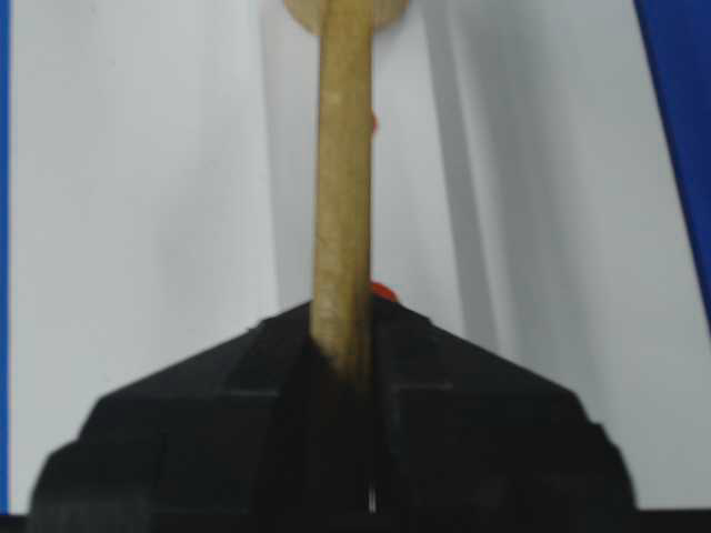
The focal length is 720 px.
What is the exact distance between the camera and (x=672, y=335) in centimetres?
23.4

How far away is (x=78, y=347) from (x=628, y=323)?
17.6cm

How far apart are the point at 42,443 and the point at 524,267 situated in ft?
0.531

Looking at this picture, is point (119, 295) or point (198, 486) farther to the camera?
point (119, 295)

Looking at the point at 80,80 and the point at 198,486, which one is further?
the point at 80,80

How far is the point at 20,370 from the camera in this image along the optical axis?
0.226 meters

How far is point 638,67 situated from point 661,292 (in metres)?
0.083

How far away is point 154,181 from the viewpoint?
0.241 metres

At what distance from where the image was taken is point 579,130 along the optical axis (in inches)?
9.86

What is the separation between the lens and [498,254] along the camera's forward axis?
0.782ft

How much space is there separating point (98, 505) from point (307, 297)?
153 millimetres

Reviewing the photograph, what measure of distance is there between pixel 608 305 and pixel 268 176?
0.118 metres

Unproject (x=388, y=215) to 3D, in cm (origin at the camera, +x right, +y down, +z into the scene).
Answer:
(1.1, -1.9, 22.1)

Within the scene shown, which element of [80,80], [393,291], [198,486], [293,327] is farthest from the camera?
[80,80]

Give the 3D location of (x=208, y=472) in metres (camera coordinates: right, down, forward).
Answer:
(-0.013, 0.018, 0.067)

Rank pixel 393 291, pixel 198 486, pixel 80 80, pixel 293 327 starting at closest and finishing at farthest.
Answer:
pixel 198 486 < pixel 293 327 < pixel 393 291 < pixel 80 80

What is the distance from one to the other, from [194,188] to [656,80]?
0.554ft

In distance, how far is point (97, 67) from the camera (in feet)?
0.823

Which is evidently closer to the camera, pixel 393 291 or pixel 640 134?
pixel 393 291

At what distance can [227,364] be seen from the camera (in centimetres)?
9.4

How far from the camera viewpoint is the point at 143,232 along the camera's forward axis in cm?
23.7

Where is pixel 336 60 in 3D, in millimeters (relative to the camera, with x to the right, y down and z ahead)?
(-3, -40, 135)

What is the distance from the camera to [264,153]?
22.9 centimetres
